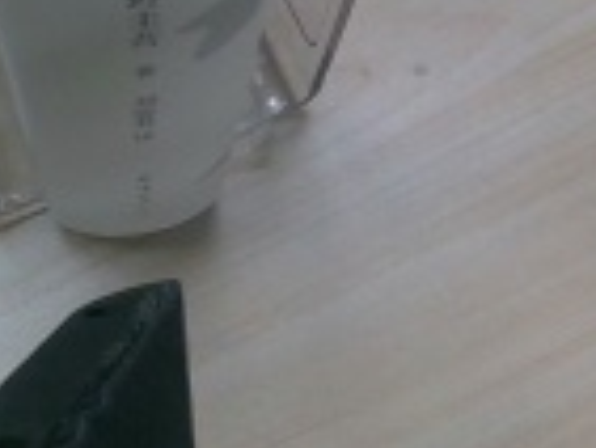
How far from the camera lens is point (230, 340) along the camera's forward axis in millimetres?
214

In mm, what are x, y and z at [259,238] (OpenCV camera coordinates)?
(-8, 4, 222)

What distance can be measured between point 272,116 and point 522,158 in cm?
6.5

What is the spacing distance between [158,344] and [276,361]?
0.407ft

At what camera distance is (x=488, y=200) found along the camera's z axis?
0.763 ft

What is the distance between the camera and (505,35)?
24.6 cm

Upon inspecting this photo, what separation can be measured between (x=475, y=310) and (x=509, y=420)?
28 mm

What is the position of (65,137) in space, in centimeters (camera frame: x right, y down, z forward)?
(-3.8, -1.4, 15.9)

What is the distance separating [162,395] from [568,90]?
0.603 feet

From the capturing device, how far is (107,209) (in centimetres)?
18.9

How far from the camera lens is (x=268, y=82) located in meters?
0.232

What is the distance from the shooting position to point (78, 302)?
0.695 feet

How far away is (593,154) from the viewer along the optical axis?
0.789 feet

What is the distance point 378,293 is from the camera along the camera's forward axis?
0.727 ft

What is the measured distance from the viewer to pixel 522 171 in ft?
0.775

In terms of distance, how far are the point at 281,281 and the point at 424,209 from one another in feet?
0.135

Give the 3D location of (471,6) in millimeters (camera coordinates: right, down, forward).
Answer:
(47, -58, 247)

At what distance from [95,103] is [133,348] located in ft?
0.219
